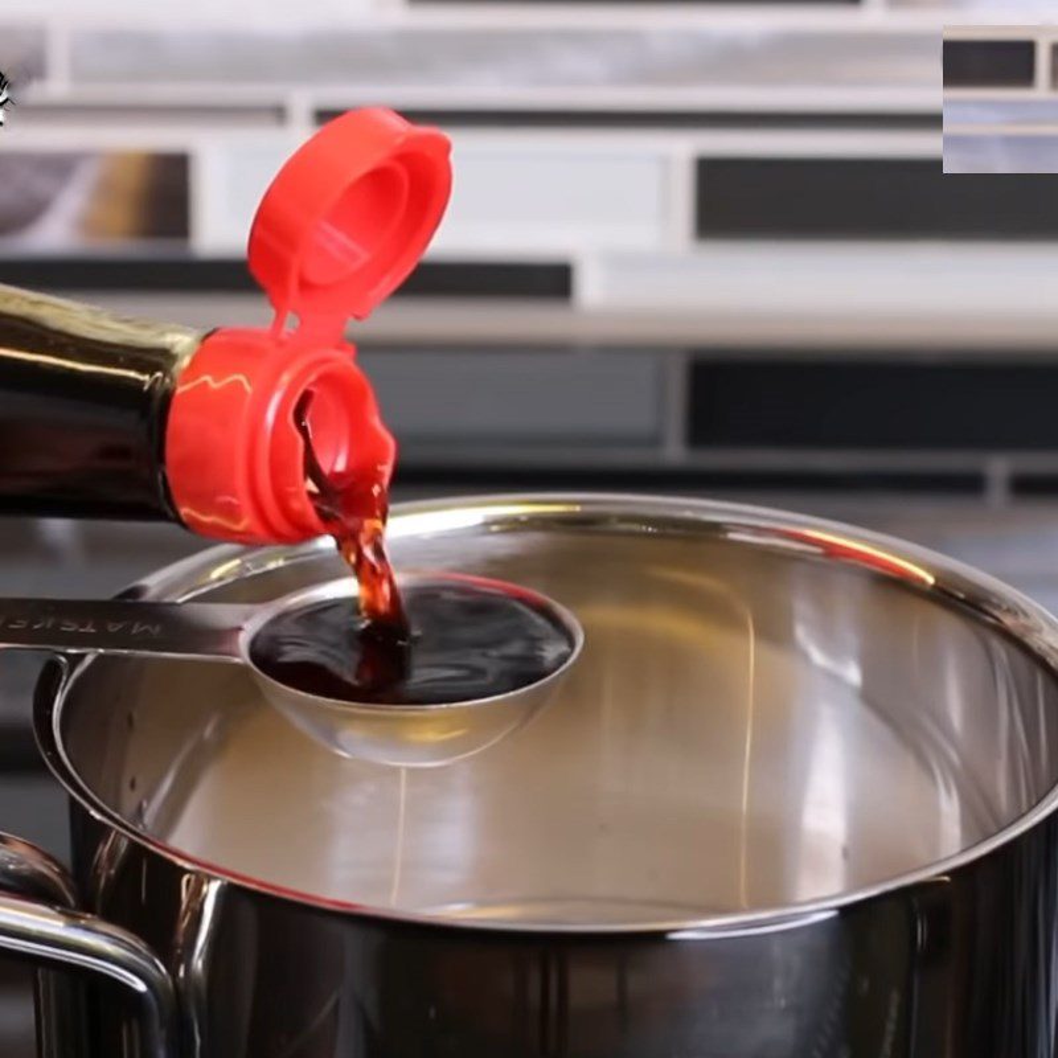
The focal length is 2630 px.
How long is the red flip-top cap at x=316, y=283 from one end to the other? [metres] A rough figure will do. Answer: 0.06 metres
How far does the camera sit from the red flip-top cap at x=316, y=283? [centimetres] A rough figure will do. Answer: 33 centimetres
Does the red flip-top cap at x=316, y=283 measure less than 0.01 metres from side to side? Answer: no
